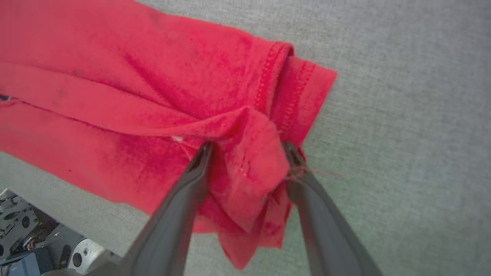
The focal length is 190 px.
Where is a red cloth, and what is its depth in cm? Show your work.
Position in the image: (135, 81)
Edges: (115, 201), (175, 16)
Span in the image = √((175 - 115)² + (201 - 16)²) = 194 px
Real span ≈ 12.5 cm
Distance from the camera = focal length · real span / span in the image = 190 · 12.5 / 194 = 12.2 cm
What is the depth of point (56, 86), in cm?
12.1
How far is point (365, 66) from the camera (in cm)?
10.2
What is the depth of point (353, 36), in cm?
10.4
